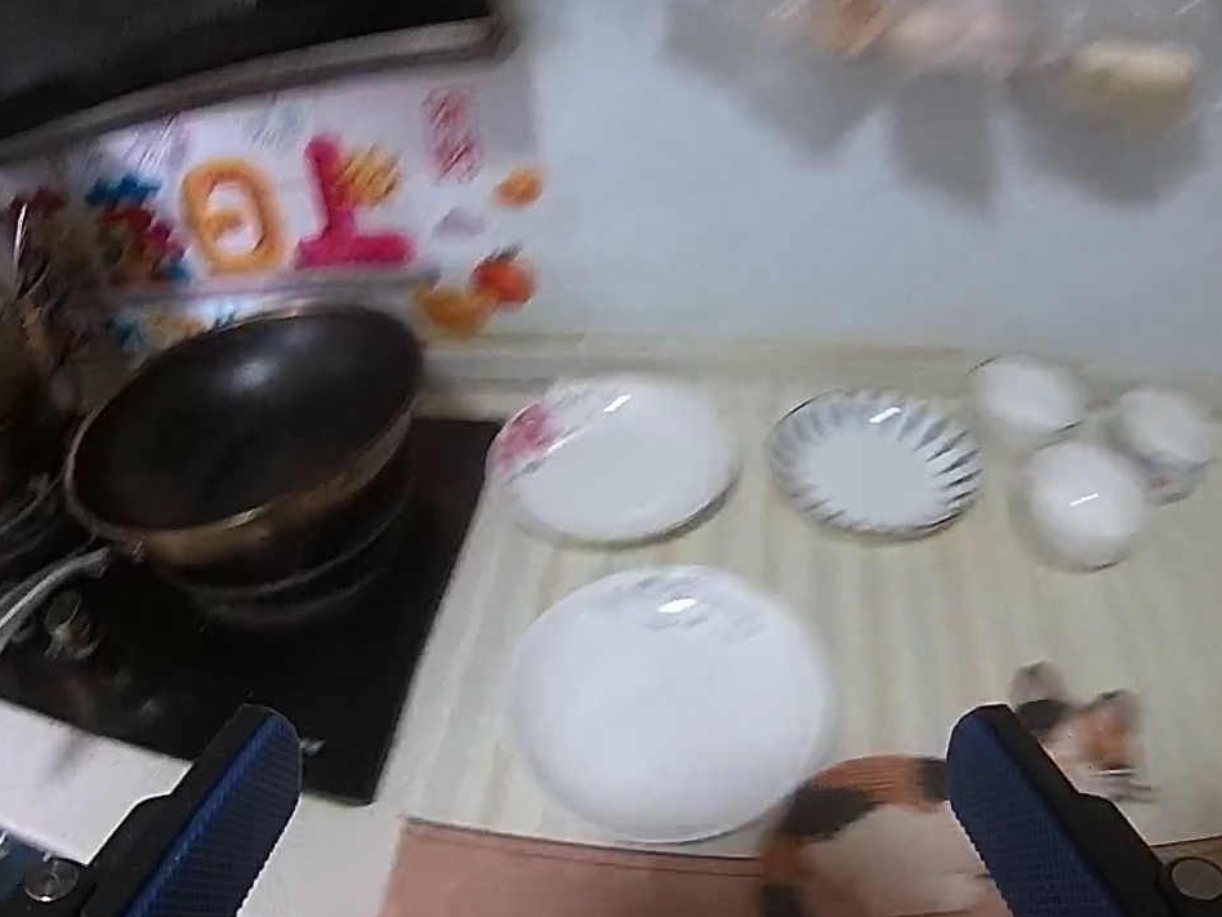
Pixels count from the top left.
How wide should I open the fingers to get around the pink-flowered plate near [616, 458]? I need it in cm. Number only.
21.4

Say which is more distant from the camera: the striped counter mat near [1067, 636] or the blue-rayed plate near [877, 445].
blue-rayed plate

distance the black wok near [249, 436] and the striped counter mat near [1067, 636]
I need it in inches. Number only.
26.8

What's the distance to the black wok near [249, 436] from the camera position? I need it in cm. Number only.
62.4

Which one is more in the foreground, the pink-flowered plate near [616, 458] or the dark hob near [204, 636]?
dark hob

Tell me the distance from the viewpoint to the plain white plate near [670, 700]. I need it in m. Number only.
0.513

